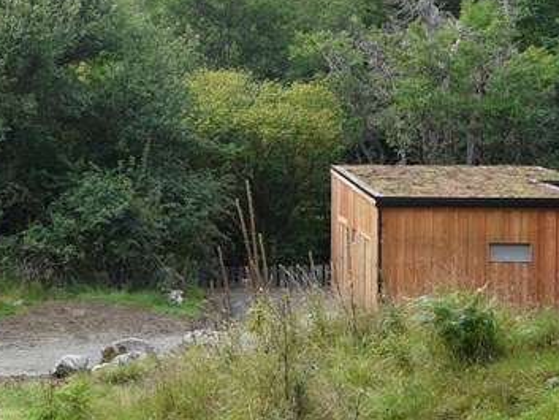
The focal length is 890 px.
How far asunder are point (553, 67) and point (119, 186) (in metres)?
13.2

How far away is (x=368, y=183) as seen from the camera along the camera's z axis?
1601 cm

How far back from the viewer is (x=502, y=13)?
28.7m

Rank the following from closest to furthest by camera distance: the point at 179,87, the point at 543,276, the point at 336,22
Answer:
the point at 543,276 < the point at 179,87 < the point at 336,22

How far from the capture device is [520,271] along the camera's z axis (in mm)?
14260

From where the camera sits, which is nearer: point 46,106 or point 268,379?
point 268,379

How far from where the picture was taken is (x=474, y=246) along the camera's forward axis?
47.0 ft

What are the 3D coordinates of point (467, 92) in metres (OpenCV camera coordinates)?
(5.29, -3.31, 25.43)

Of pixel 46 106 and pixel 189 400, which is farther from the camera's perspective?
pixel 46 106

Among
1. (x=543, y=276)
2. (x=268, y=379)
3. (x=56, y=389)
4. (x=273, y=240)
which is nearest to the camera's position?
(x=268, y=379)

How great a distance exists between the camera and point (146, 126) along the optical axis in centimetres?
2089

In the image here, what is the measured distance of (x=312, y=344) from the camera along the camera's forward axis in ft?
27.4

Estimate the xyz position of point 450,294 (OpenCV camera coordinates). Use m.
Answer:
(1.57, 0.77, 8.40)

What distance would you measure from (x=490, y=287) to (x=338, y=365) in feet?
21.8

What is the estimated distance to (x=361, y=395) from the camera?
7394 millimetres

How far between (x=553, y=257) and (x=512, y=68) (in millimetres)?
12088

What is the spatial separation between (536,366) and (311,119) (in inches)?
740

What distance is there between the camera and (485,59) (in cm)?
2538

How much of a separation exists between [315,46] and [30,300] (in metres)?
15.8

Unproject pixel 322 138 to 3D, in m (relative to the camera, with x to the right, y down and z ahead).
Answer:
(1.22, -2.06, 25.82)

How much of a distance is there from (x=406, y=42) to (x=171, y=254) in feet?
34.6

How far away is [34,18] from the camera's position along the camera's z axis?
18.4 meters

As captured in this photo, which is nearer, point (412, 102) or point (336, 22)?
point (412, 102)
